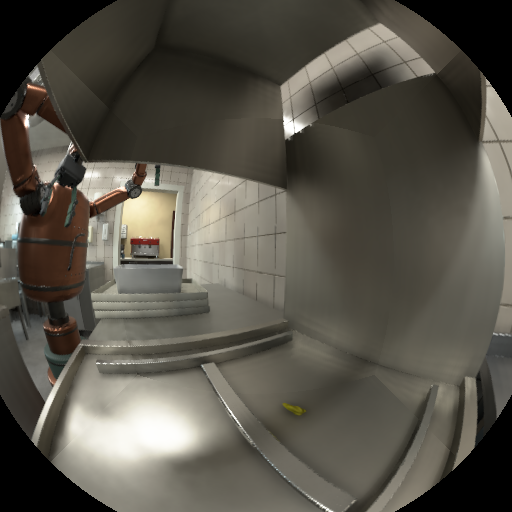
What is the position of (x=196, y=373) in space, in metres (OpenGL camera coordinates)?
(-0.117, -0.231, -0.278)

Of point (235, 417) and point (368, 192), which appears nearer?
point (235, 417)

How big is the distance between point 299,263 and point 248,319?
27.8 cm

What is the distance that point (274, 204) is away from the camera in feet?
2.477

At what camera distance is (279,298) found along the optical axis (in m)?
0.720

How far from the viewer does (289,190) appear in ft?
1.751

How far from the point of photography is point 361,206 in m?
0.330

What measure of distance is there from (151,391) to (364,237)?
0.511m

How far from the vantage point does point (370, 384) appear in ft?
0.703

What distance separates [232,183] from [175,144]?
2.772 feet

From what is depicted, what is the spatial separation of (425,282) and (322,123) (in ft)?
1.614

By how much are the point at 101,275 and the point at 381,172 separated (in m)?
2.937

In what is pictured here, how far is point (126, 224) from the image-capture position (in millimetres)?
3570

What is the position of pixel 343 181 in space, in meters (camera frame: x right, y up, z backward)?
(0.213, 0.182, -0.365)

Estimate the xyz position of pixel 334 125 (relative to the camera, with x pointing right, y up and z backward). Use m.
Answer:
(0.219, 0.364, -0.360)

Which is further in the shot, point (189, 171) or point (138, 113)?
point (189, 171)

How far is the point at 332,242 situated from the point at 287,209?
0.665 ft

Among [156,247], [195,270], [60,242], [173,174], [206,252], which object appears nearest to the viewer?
[60,242]

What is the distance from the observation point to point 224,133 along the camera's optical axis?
414mm

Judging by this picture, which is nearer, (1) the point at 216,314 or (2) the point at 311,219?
(2) the point at 311,219

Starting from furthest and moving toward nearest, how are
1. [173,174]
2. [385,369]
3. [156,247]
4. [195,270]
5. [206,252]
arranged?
[156,247], [173,174], [195,270], [206,252], [385,369]

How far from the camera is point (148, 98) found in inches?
11.04

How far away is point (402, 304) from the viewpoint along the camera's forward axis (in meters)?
0.247
